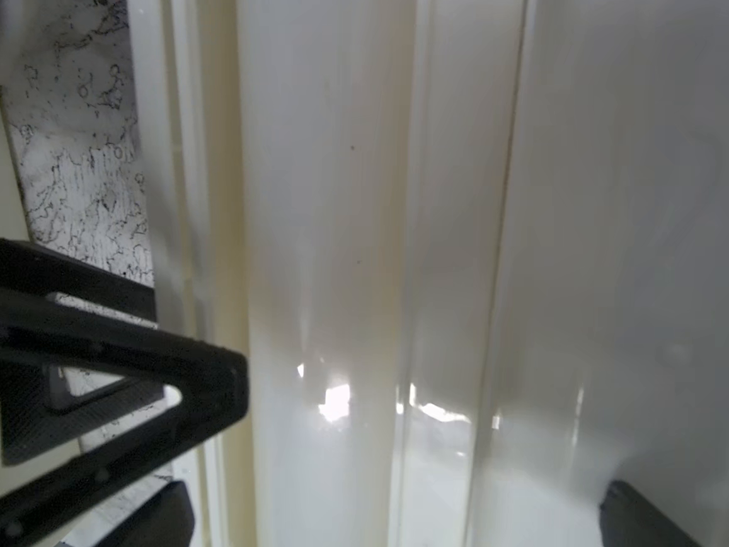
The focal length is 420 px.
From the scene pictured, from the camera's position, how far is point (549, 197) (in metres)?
0.087

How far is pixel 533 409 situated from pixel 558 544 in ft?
0.114

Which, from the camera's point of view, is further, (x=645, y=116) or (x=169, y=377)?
(x=169, y=377)

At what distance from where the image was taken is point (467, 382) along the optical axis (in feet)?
0.341

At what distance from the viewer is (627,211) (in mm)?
81

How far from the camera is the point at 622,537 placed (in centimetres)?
8.5

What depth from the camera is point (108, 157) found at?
0.721 ft

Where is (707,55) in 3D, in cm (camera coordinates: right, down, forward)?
(6.3, -3.7, 7.2)

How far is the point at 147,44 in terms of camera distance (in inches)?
3.88

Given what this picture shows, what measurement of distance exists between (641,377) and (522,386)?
0.025m

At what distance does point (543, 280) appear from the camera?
0.299ft

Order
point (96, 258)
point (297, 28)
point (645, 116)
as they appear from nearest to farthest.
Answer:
point (645, 116)
point (297, 28)
point (96, 258)

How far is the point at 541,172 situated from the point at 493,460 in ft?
0.221

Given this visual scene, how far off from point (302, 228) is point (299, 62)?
3.7 centimetres

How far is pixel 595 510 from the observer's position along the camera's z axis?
9.8 cm

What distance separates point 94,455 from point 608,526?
11.6cm

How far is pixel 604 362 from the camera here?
8.9 cm

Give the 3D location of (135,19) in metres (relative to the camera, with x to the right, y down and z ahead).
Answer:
(-0.050, -0.053, 0.099)

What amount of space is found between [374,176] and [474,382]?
0.053 metres

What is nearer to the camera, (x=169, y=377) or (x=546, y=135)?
(x=546, y=135)

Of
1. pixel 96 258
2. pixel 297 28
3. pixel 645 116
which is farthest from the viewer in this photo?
pixel 96 258

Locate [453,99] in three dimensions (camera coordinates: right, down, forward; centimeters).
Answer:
(1.9, -3.5, 9.0)
